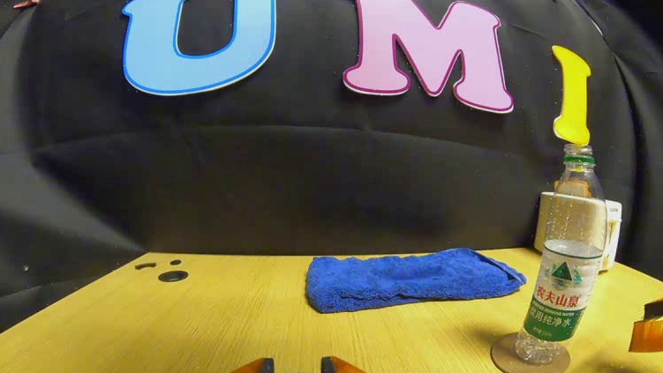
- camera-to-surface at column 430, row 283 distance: 368 millimetres
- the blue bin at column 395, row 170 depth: not found
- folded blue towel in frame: yes
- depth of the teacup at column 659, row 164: teacup not visible
